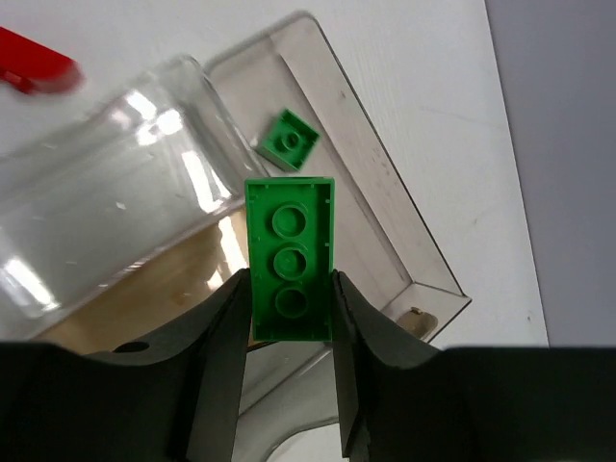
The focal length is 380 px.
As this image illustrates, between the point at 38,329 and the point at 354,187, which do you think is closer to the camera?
the point at 38,329

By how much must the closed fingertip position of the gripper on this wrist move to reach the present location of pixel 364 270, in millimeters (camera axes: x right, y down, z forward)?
(53, 12, 164)

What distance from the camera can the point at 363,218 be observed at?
30.8cm

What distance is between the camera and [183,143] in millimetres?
252

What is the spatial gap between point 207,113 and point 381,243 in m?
0.169

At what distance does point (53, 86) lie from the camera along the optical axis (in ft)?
0.686

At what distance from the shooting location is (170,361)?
0.062 meters

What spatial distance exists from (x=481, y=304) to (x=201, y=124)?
30.4 centimetres

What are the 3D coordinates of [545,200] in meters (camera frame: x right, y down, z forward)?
(0.230, -0.035, 0.363)

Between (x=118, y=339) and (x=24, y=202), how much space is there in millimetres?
101

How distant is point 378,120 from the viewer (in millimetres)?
307

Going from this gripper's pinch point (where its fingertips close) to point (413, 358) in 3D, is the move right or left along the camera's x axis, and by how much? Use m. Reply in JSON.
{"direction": "right", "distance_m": 0.017}

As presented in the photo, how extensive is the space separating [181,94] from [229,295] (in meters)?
0.185

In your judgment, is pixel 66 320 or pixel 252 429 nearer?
pixel 66 320

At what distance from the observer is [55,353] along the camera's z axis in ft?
0.126

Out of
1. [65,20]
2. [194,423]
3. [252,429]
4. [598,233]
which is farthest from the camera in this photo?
[598,233]

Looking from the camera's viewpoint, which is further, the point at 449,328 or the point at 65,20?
the point at 449,328

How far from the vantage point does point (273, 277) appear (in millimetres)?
142

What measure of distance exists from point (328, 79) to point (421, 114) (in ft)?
0.293

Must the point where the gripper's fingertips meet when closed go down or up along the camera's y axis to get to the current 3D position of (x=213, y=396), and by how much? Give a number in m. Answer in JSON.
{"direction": "down", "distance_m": 0.021}

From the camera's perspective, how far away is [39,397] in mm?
36

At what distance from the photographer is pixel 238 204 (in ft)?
0.883

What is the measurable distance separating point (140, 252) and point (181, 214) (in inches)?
1.44

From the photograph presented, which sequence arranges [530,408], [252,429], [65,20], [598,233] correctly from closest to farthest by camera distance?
1. [530,408]
2. [65,20]
3. [252,429]
4. [598,233]

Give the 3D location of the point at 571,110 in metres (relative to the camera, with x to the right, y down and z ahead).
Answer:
(0.220, -0.106, 0.312)

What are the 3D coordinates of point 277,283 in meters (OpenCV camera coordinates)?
(-0.012, 0.018, 0.143)

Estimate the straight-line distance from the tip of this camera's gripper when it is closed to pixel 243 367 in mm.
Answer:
39
